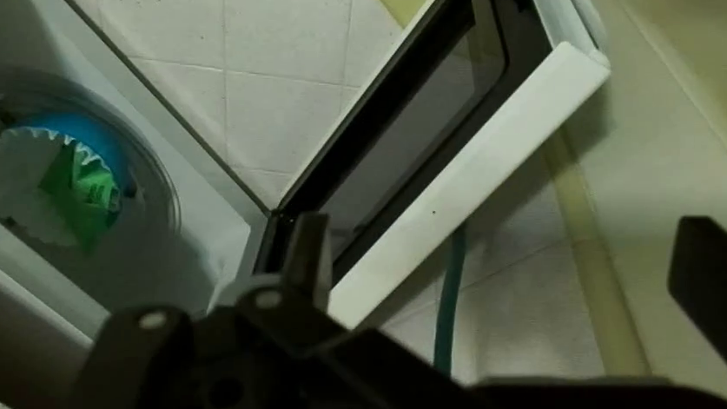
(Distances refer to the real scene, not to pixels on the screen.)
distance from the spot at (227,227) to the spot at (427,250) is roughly 32.9 centimeters
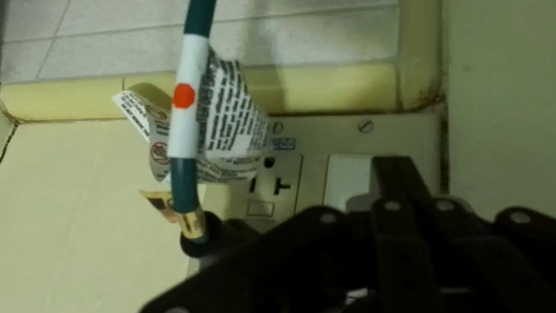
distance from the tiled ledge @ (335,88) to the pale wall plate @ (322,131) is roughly 2.2 centimeters
